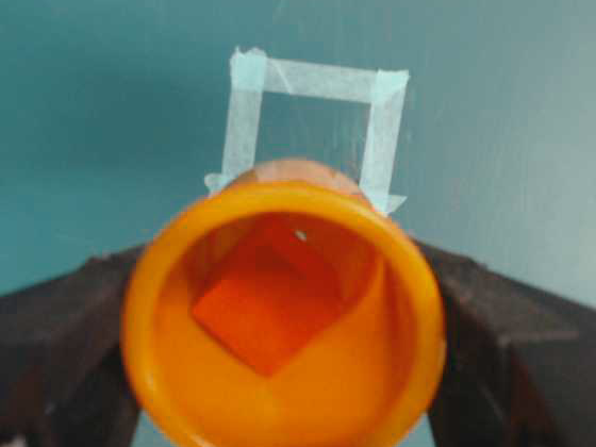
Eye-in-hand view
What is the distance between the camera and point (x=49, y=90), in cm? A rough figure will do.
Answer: roughly 23cm
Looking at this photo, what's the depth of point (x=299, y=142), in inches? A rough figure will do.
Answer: roughly 9in
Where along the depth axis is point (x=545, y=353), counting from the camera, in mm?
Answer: roughly 83mm
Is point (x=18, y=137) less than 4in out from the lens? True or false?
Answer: false
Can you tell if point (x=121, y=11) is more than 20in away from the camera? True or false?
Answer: false
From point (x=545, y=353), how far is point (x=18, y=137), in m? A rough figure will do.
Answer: roughly 0.20m
